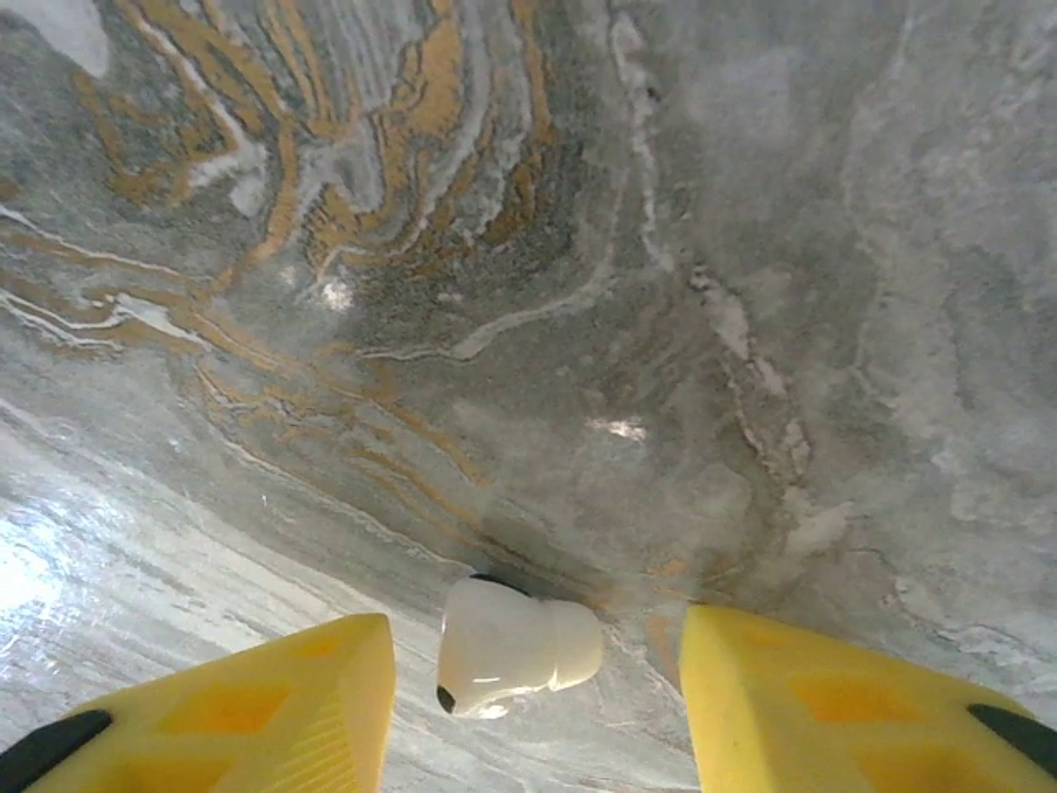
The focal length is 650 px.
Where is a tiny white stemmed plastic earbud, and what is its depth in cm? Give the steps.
Location: (512, 643)
Edges: (441, 642), (600, 661)
Size in pixels = √((600 - 441)² + (661 - 642)²) = 160 px
Physical size ≈ 2.2 cm
Distance from the camera = focal length × physical size / size in pixels = 650 × 2.2 / 160 = 8.9 cm
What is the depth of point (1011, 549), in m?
0.078
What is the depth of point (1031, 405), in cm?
6.7
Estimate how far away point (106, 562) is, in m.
0.104
